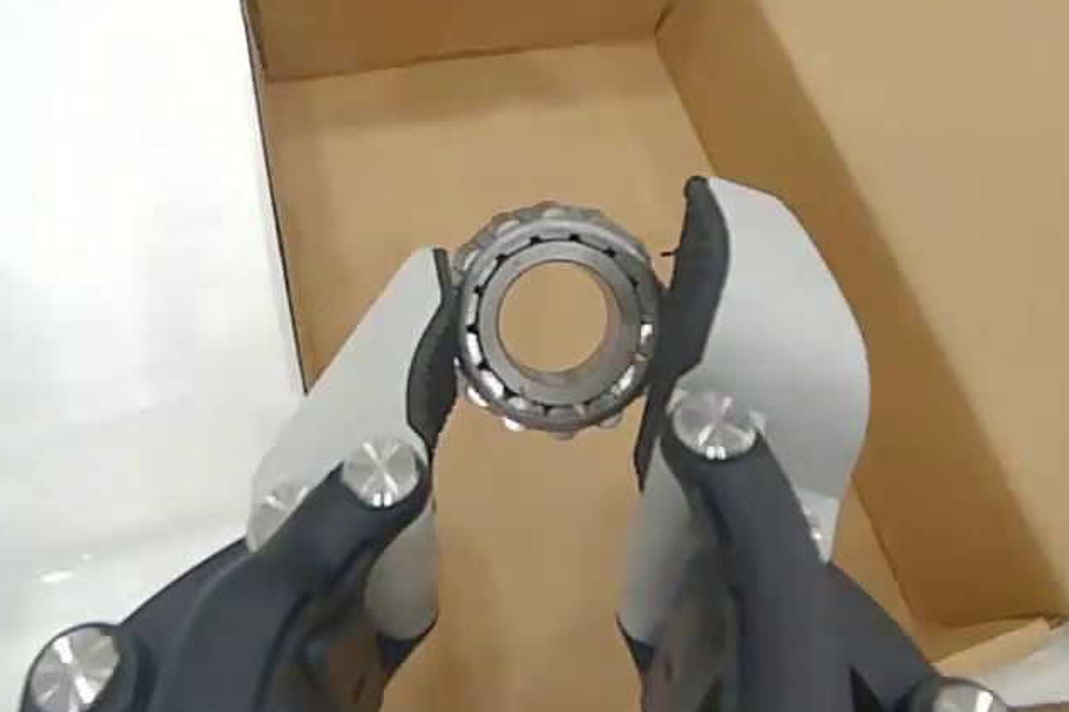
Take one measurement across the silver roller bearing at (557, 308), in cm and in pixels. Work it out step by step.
Real span ≈ 3.5 cm
Edges: (552, 203), (564, 436)
Apparent span = √((564 − 552)² + (436 − 203)²) = 233 px
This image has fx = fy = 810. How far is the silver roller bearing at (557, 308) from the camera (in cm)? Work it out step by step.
Distance = focal length × real span ÷ apparent span = 810 × 3.5 ÷ 233 = 12.2 cm
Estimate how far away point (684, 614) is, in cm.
8.6
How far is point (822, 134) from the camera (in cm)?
32.5
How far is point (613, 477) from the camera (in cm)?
30.6
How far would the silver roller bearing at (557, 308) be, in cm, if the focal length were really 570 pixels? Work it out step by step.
Distance = focal length × real span ÷ apparent span = 570 × 3.5 ÷ 233 = 8.6 cm
